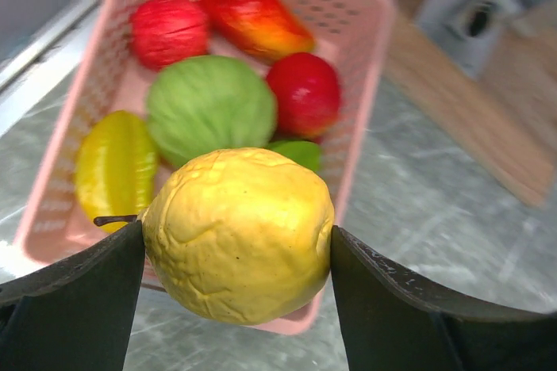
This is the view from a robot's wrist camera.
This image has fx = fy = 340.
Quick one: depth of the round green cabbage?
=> 9.0 inches
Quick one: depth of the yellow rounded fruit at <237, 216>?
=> 4.7 inches
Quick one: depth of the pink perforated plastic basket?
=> 12.6 inches
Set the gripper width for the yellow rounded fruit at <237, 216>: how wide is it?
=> 2.9 inches
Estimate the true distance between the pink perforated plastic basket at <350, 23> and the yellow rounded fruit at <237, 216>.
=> 11.0 inches
